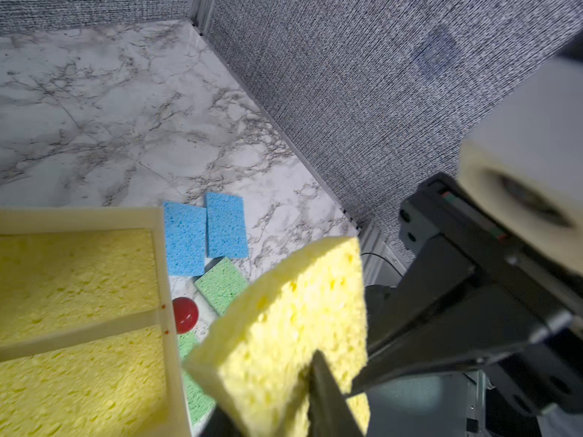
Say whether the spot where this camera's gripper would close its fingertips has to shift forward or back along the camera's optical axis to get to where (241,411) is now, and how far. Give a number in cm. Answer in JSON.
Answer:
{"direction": "back", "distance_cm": 4.3}

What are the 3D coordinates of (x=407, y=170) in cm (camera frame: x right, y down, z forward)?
(28.8, -11.1, 63.2)

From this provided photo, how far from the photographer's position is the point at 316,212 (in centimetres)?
62.8

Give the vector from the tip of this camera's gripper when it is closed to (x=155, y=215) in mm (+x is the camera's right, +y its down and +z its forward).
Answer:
(-122, -55, 127)

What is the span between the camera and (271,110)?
719 mm

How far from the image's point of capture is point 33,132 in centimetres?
33.8

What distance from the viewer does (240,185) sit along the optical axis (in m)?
0.522

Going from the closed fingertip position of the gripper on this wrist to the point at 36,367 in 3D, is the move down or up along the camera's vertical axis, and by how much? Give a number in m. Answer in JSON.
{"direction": "down", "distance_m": 0.044}

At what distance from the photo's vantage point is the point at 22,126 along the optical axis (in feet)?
1.091

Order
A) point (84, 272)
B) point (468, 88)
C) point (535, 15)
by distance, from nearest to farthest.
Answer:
1. point (84, 272)
2. point (535, 15)
3. point (468, 88)

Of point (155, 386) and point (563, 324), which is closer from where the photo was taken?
point (563, 324)

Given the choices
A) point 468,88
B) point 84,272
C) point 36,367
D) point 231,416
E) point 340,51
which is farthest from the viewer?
point 340,51

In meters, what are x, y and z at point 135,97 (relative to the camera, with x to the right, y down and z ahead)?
(-0.298, -0.215, 0.450)

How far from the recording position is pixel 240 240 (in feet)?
1.524

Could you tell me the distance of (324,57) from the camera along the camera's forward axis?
1.899 feet

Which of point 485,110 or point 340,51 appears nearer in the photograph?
point 485,110

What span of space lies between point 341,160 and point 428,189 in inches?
23.91

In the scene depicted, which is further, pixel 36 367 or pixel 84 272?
pixel 84 272

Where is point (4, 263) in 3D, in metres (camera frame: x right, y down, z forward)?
(-0.209, 0.030, 0.164)

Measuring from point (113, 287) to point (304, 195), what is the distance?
477 mm

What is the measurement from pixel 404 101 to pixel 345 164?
0.202m

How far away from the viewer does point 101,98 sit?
0.412m

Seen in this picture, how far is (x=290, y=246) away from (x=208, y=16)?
606 millimetres

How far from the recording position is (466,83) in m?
0.486

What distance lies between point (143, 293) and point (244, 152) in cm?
40.4

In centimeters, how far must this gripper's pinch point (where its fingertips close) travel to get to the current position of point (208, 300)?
32.5

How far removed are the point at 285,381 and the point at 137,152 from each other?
0.469 meters
